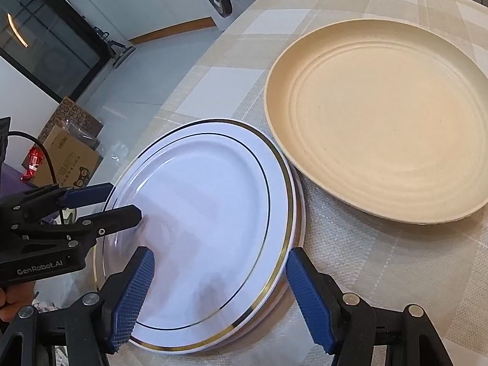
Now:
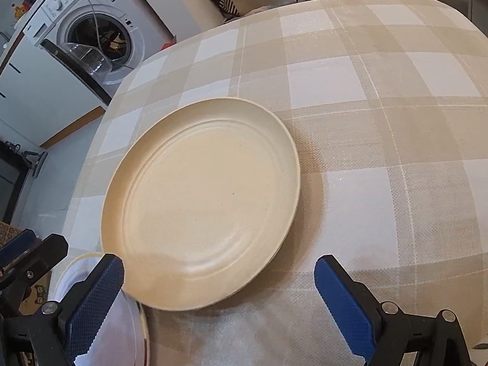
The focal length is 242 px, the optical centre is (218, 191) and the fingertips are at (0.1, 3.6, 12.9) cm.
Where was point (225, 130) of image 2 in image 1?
[425, 63]
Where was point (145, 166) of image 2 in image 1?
[326, 55]
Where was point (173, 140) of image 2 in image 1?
[364, 45]
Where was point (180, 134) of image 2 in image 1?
[372, 43]
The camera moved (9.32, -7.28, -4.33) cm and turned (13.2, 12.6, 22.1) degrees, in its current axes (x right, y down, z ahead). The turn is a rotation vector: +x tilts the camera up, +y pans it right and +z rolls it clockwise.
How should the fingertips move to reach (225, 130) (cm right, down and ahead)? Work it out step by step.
Same point in image 1: (425, 63)
Lens distortion: too large to triangulate
Estimated depth ≈ 23.2 cm
Right of the camera ≈ 0.7 cm
Down from the camera ≈ -6.0 cm
From the fingertips = (right, down, depth) - fingertips = (0.7, -6.0, 23.2) - (0.1, 3.6, 12.9) = (0.6, -9.6, 10.3) cm
Is that point where the fingertips would close? no
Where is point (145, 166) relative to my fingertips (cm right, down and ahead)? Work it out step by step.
Same point in image 1: (326, 55)
Lens distortion: too large to triangulate
Estimated depth ≈ 26.7 cm
Right of the camera ≈ -8.3 cm
Down from the camera ≈ -2.9 cm
From the fingertips = (right, down, depth) - fingertips = (-8.3, -2.9, 26.7) - (0.1, 3.6, 12.9) = (-8.4, -6.5, 13.8) cm
Is that point where the fingertips would close? no
